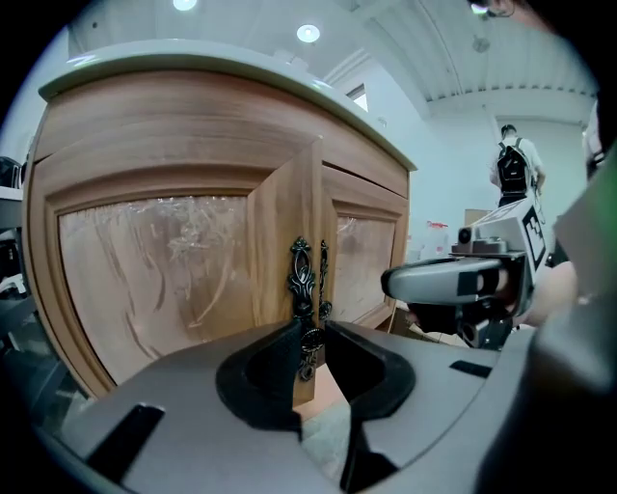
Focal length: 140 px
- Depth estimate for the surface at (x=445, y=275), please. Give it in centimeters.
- 8.7 centimeters
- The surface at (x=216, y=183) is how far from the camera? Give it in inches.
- 3.8 inches
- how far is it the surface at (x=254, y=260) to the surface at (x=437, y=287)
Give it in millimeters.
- 148 millimeters
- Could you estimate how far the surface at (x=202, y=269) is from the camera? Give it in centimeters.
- 10.1 centimeters
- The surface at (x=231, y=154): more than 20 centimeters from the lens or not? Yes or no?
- No
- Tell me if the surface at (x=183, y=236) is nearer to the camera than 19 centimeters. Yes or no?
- Yes
